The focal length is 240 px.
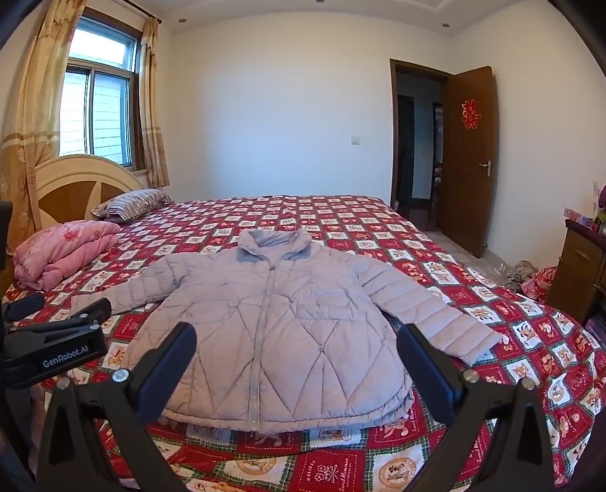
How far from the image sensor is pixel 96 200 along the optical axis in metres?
1.19

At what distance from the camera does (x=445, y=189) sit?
258.1cm

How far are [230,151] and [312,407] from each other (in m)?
2.47

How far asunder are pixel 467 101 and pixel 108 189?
11.267ft

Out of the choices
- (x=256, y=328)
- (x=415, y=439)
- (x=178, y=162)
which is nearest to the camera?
(x=415, y=439)

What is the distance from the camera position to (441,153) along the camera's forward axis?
12.561 ft

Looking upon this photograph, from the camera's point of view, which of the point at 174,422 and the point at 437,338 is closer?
the point at 174,422

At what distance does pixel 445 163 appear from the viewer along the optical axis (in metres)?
2.51

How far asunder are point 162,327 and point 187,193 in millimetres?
2331

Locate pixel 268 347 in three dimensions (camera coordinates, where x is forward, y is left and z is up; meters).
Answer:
(0.367, 0.056, -0.165)

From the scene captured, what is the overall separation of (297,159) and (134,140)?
65.11 inches

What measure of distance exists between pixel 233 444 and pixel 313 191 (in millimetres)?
2433

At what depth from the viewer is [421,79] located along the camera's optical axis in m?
2.17

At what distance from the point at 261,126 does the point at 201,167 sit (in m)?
0.77

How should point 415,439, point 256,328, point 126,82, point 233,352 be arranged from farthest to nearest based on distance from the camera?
point 126,82 → point 256,328 → point 233,352 → point 415,439

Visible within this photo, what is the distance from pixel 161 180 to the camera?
6.500 ft

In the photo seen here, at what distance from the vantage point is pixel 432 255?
75.3 centimetres

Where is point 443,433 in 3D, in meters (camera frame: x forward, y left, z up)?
(0.222, -0.207, -0.267)

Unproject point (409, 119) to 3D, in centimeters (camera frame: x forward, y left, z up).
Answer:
(359.6, -192.2, 228.9)

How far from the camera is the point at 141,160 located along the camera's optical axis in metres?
1.79

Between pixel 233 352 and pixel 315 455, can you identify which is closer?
pixel 315 455

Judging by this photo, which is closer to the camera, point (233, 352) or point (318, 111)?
point (233, 352)

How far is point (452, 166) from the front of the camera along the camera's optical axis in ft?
7.78
